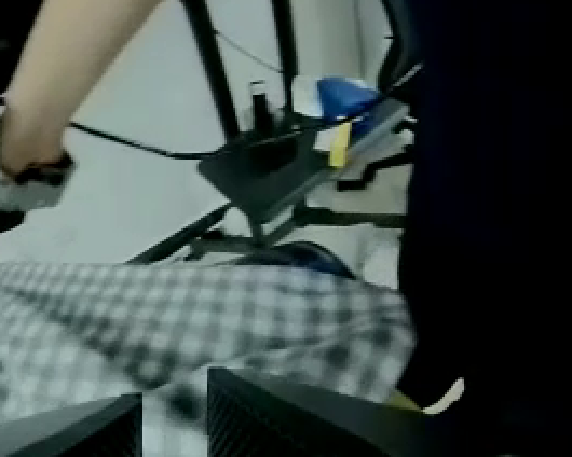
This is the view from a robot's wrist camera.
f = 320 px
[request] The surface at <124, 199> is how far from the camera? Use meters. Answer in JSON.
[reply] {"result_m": 0.998}
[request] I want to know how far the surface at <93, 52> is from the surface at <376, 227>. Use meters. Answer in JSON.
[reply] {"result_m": 1.192}
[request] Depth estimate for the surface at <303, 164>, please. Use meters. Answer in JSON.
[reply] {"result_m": 0.681}
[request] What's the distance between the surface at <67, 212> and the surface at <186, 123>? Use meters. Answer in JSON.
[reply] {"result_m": 0.490}
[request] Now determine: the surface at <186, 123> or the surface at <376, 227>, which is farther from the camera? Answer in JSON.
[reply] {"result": "surface at <376, 227>"}
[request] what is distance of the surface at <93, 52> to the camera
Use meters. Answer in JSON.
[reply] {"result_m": 0.217}
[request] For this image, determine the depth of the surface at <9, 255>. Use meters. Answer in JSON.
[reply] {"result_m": 0.817}
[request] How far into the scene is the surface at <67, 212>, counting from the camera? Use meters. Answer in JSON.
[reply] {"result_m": 0.881}
